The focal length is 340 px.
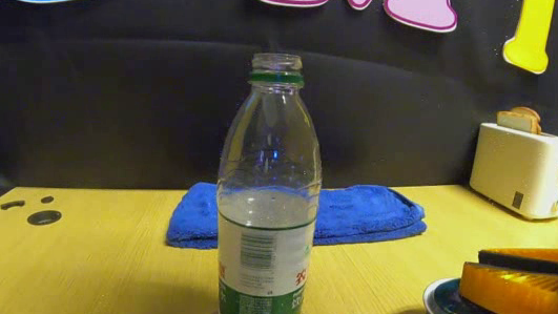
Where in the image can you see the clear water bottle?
(268, 211)

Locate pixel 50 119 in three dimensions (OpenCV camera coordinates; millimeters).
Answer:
(-339, -70, 418)

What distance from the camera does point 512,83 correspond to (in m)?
0.560

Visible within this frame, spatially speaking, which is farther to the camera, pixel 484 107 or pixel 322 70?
pixel 484 107

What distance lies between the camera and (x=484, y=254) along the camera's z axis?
0.747 feet

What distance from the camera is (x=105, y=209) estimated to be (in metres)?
0.439

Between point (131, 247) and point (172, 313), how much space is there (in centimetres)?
13.3

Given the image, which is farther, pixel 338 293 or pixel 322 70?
pixel 322 70

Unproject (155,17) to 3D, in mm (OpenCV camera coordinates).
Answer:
(-160, -214, 390)

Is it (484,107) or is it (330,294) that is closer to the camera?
(330,294)

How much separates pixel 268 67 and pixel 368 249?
305 mm

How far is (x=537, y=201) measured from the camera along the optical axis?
0.470 m

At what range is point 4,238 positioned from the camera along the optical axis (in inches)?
12.58

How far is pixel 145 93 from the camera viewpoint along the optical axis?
0.436m

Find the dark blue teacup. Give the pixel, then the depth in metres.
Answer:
(457, 313), 0.196 metres

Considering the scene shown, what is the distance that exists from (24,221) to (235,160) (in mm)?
405

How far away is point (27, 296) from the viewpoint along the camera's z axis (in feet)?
0.762

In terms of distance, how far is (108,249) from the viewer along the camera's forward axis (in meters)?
0.343

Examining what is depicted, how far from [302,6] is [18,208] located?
0.550 metres
